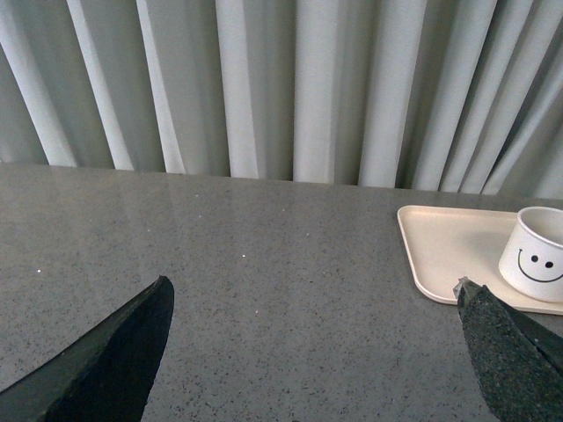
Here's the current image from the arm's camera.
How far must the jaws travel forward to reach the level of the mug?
25.3cm
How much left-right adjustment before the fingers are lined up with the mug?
right by 29.0cm
